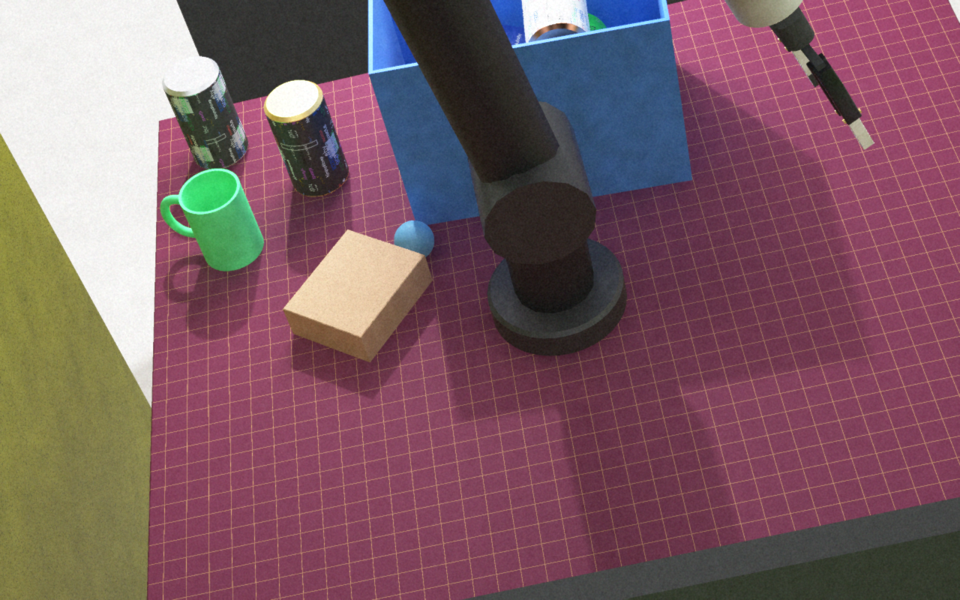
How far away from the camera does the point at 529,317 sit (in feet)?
5.492

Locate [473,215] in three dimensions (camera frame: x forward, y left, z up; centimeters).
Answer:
(183.0, 0.7, 9.1)

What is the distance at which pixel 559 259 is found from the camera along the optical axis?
159.2 cm

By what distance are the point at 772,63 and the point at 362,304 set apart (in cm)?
55.2

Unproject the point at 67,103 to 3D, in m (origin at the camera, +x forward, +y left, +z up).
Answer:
(3.129, 0.762, 0.362)

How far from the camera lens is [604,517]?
154.4 centimetres

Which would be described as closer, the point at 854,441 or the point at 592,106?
the point at 854,441

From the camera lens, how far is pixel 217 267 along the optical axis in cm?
185.0

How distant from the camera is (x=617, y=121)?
1.738 metres

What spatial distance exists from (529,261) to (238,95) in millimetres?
1018

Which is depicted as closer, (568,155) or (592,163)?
(568,155)

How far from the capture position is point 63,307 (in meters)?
2.143

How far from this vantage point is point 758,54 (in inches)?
75.43

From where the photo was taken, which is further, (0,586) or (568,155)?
(0,586)

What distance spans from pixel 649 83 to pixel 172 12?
5.774 feet

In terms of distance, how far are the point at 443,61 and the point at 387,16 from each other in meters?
0.436

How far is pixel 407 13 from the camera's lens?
1.392 meters
